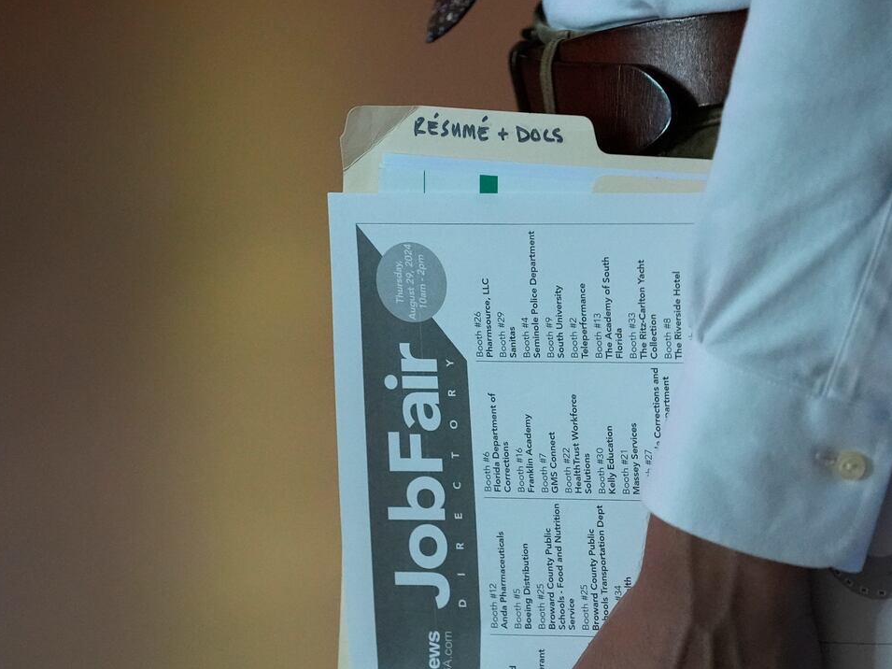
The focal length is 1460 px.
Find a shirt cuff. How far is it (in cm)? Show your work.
Position in the image: (771, 467)
Opposite edges: (664, 428), (879, 503)
Apparent span = √((879 - 664)² + (503 - 428)²) = 228 px
Real span ≈ 7.5 cm
Distance = focal length · real span / apparent span = 1460 · 7.5 / 228 = 48.0 cm
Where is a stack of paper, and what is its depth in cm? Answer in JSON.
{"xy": [570, 437], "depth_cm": 57.1}
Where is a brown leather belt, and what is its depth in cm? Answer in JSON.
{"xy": [701, 64], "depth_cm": 54.8}
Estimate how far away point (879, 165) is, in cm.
46.0
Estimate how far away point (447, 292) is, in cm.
57.7
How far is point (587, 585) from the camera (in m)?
0.576
